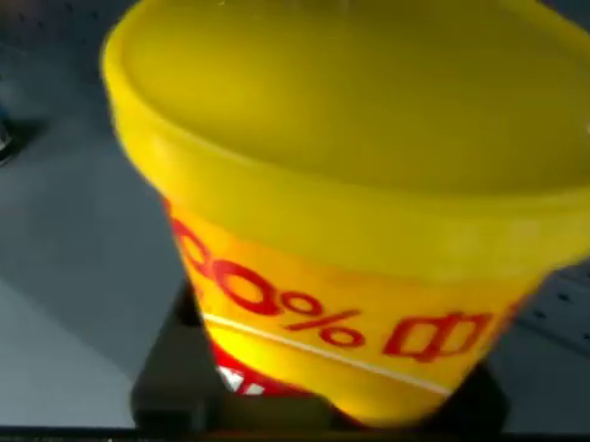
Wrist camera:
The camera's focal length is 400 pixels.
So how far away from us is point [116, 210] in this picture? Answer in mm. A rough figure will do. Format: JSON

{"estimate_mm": 308}

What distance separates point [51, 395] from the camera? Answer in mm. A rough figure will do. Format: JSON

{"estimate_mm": 219}

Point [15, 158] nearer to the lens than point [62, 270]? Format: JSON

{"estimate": false}

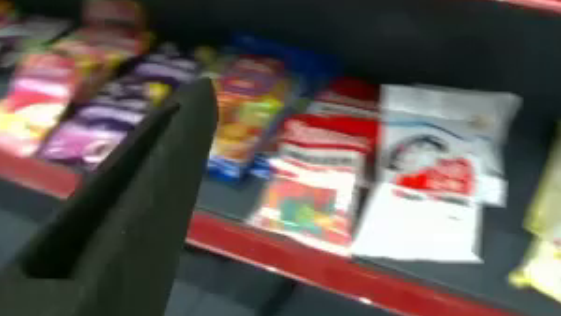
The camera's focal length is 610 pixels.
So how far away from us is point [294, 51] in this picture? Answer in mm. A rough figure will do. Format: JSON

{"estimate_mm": 896}

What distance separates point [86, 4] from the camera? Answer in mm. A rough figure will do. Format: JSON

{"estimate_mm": 1089}

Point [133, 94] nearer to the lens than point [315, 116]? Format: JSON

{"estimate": false}

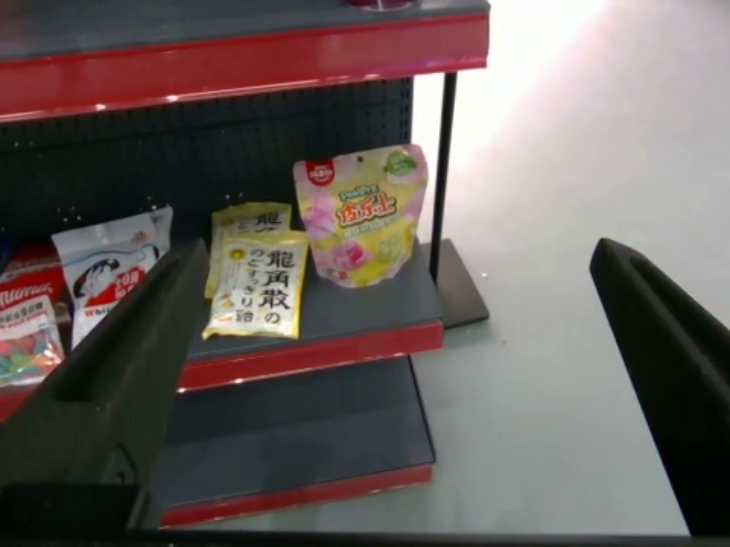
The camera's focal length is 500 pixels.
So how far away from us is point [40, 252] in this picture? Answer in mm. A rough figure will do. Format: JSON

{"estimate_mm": 810}

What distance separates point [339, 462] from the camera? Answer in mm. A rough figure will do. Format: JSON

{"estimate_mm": 991}

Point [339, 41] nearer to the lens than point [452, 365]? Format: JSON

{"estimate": true}

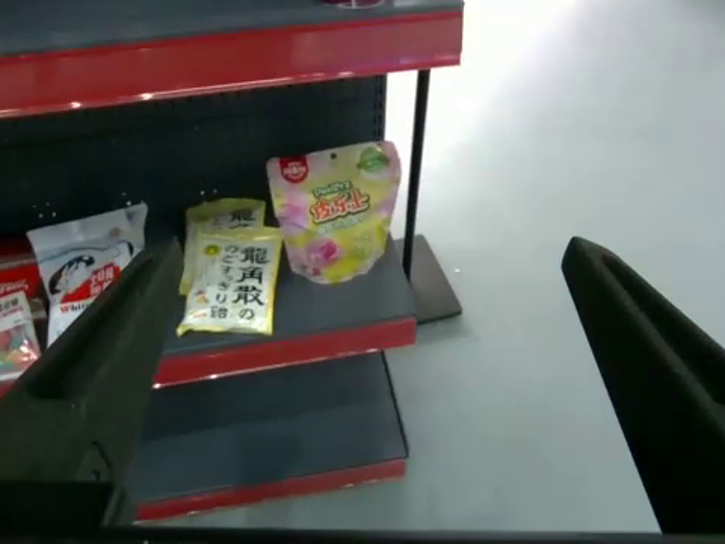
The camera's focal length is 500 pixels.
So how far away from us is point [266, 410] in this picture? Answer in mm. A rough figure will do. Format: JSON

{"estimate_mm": 1049}

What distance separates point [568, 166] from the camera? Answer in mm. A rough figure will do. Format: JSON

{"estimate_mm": 1679}

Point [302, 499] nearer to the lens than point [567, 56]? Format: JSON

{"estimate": true}

